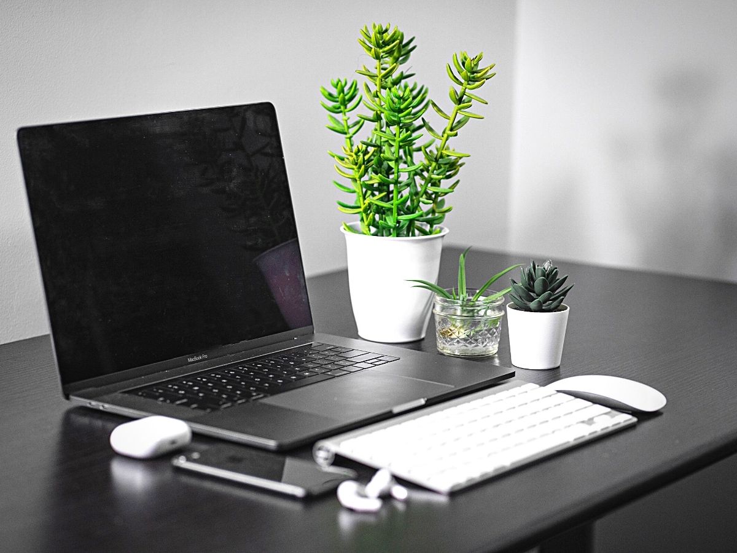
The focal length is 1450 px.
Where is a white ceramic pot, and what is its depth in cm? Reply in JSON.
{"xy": [390, 283], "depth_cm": 145.8}
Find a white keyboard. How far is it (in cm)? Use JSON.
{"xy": [475, 435], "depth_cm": 115.6}
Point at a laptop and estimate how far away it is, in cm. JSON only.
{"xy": [202, 283], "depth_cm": 137.1}
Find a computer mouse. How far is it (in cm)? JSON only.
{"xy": [612, 392], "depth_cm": 125.3}
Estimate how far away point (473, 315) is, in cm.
140.7
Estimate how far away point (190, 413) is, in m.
1.205
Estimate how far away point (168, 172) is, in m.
1.357
